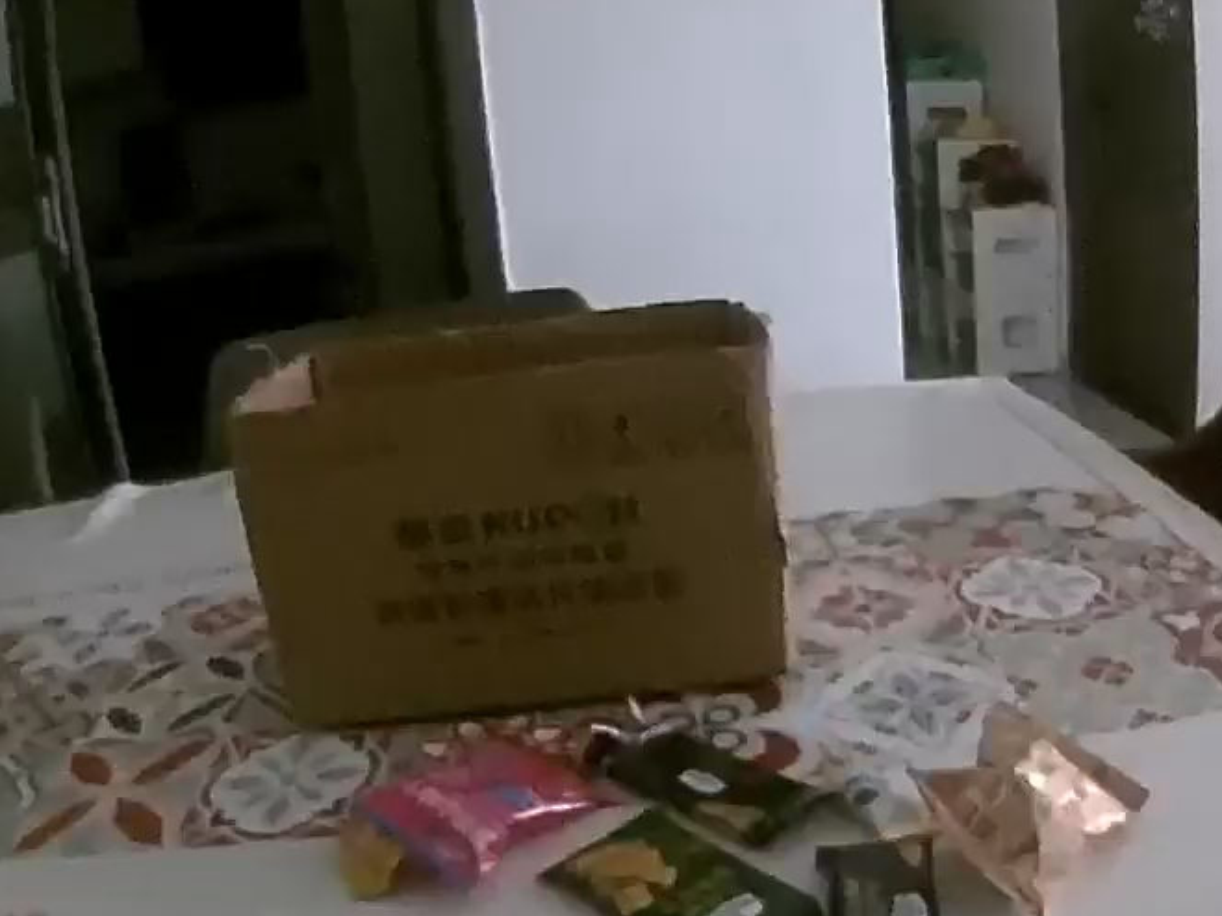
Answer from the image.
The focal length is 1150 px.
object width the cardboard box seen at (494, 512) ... 225 millimeters
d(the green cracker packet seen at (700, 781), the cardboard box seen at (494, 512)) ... 139 millimeters
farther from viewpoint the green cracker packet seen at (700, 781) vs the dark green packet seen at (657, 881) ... the green cracker packet
